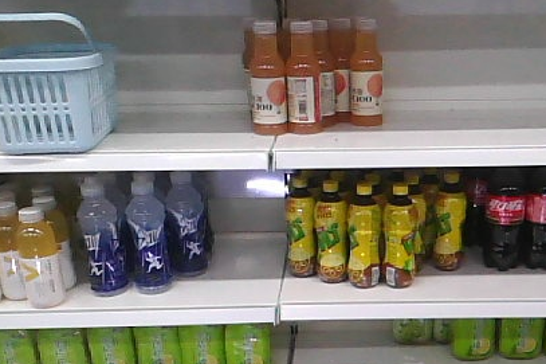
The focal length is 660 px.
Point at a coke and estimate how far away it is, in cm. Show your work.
Pixel: (505, 206)
Endpoints: (486, 217), (522, 221)
Size in the image = √((522 - 486)² + (221 - 217)²) = 36 px
Actual size ≈ 7.2 cm
Depth = focal length × actual size / size in the image = 660 × 7.2 / 36 = 132.0 cm
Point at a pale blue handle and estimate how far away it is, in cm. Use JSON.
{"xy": [16, 18], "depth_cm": 102.6}
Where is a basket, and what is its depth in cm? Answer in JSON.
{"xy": [48, 93], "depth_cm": 105.6}
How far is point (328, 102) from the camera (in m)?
1.275
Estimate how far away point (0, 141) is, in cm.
108.5
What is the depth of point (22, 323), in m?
1.235
